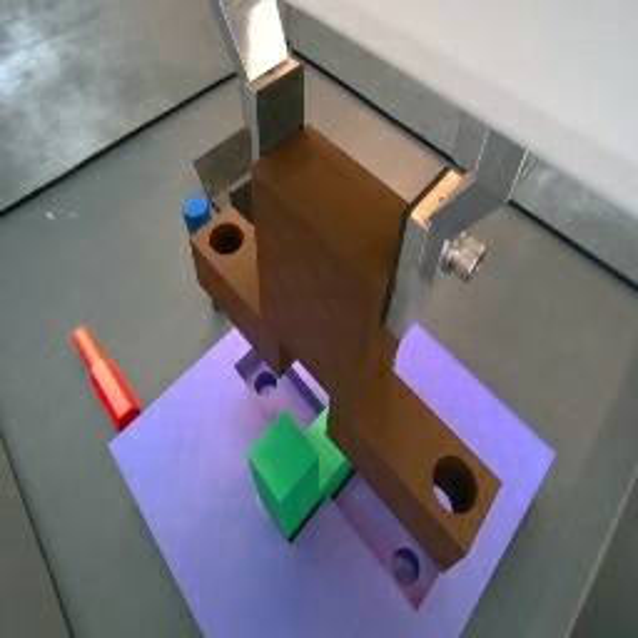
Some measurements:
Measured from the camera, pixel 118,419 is 34 centimetres away.
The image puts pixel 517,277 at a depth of 42 centimetres.
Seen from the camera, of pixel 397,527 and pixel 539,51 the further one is pixel 397,527.
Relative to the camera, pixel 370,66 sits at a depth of 58 centimetres.
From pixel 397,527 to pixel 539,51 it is 26 centimetres.
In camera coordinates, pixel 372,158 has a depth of 52 centimetres.
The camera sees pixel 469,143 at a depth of 9 centimetres.
